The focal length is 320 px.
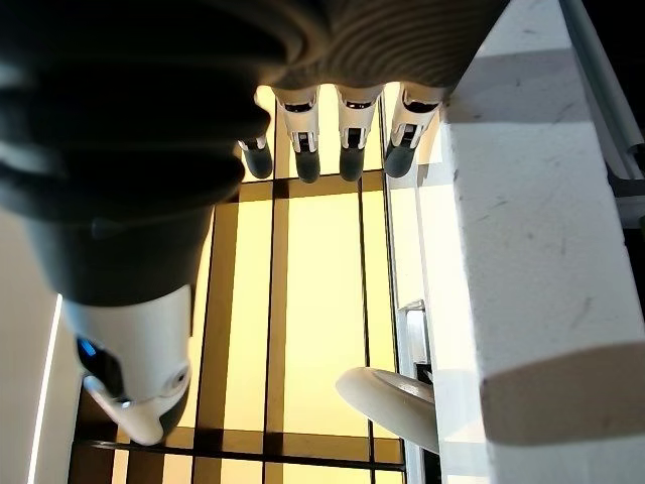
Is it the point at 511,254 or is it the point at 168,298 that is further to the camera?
the point at 511,254

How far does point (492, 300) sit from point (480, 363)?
0.021 m

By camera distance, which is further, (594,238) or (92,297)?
(594,238)

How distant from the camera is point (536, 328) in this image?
10.2 centimetres

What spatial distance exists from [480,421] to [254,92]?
11.6 cm

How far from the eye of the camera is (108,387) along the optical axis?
2.99 inches

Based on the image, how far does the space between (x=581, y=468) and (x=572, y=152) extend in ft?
0.336

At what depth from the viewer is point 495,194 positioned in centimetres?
11.4

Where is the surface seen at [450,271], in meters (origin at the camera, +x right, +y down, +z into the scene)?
(0.053, 0.006, 0.117)

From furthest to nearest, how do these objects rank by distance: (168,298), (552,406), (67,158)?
1. (552,406)
2. (168,298)
3. (67,158)

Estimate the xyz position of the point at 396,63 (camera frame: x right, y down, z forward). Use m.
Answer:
(0.021, -0.046, 0.077)

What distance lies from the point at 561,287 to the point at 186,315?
0.379 feet

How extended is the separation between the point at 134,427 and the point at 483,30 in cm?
12.7

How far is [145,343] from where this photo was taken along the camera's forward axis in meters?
0.070

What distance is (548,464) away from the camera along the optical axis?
0.313 ft

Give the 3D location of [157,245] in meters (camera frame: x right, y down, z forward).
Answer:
(-0.027, -0.002, 0.059)

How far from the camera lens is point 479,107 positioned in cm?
12.0

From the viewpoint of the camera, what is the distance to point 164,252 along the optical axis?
6.0 centimetres

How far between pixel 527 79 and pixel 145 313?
15.1 centimetres

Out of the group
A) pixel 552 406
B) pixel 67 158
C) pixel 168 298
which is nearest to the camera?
pixel 67 158

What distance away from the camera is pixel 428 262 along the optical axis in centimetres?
15.0

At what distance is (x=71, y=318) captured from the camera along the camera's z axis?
6.6 centimetres
